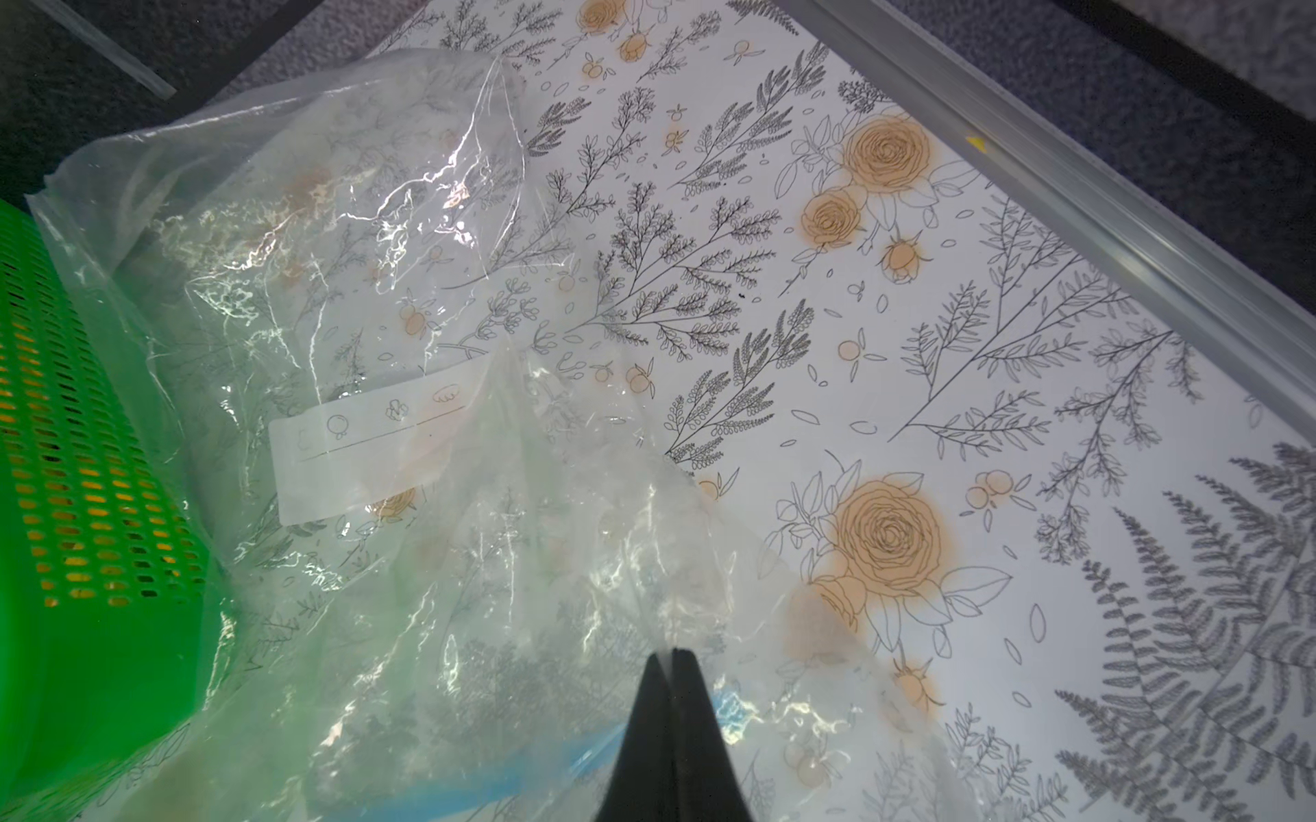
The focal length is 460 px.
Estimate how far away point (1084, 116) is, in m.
0.243
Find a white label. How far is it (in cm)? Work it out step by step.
Pixel: (363, 446)
Edges: (370, 391), (400, 493)
Size in pixels = sqrt((400 - 370)**2 + (493 - 391)**2) = 106 px
Physical size ~ 6.0 cm
Distance = focal length * physical size / size in pixels = 460 * 6.0 / 106 = 26.0 cm
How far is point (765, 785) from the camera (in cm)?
18.0
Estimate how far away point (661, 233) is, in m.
0.245
